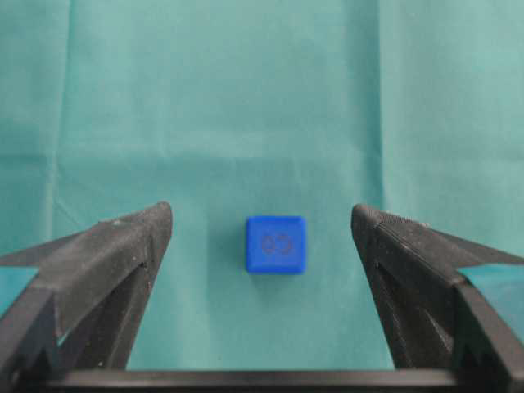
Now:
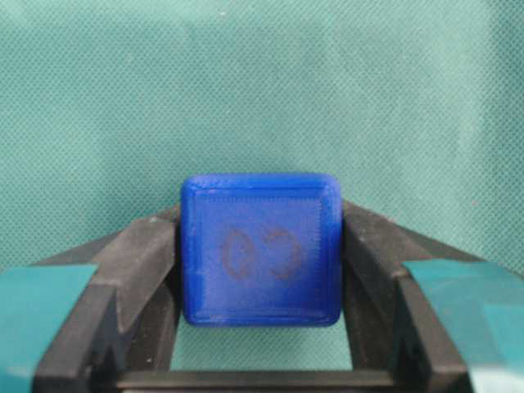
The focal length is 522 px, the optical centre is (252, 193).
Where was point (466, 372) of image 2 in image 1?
on the gripper
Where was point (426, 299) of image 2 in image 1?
on the gripper
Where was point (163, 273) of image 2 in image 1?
on the gripper
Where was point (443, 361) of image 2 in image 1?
on the gripper
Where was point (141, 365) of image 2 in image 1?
on the gripper
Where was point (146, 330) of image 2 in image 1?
on the gripper
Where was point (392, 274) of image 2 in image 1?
on the gripper
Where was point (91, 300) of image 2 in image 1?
on the gripper
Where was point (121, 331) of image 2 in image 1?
on the gripper
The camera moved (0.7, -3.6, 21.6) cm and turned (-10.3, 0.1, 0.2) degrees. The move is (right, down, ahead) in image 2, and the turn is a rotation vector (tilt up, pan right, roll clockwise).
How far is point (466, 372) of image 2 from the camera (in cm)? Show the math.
Match in image 1: it moves with the camera, so can't triangulate
Estimated depth: about 7.5 cm
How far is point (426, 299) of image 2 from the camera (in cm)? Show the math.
Match in image 1: it moves with the camera, so can't triangulate
Estimated depth: about 9.3 cm
